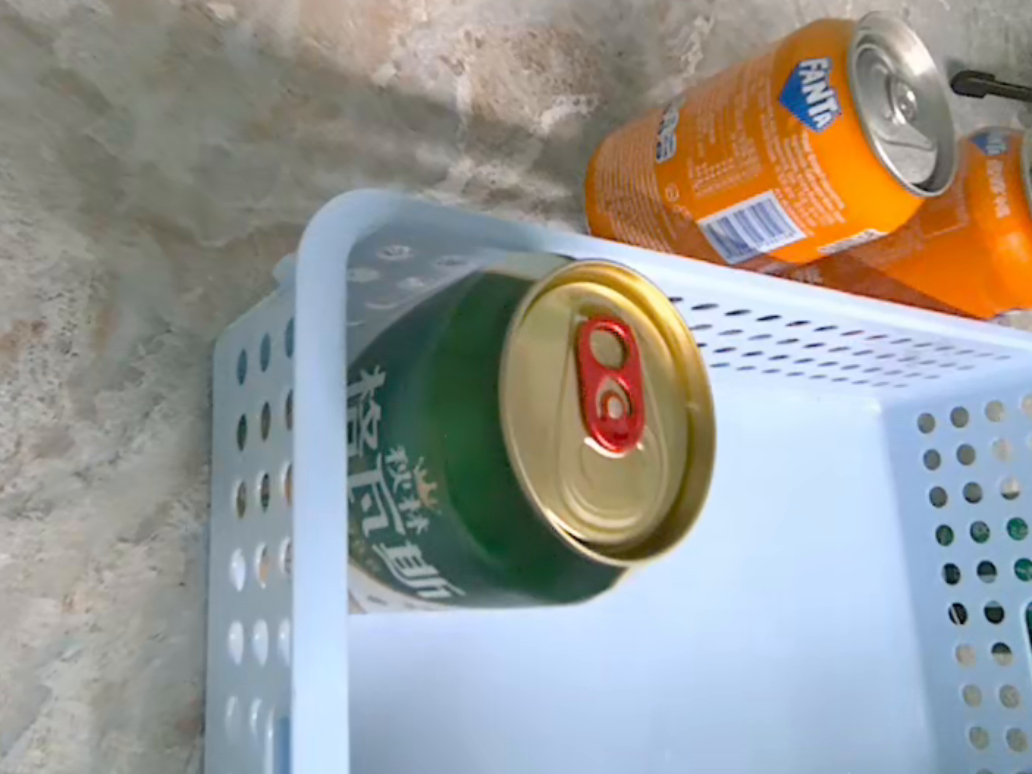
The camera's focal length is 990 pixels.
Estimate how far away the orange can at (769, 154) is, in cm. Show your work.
True size ≈ 6.1 cm
Edges: (724, 71), (823, 255)
Size in the image = √((823 - 724)² + (255 - 71)²) = 209 px
Depth = focal length · true size / size in the image = 990 · 6.1 / 209 = 28.9 cm
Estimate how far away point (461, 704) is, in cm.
28.0
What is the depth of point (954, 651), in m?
0.414
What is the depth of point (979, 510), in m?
0.414
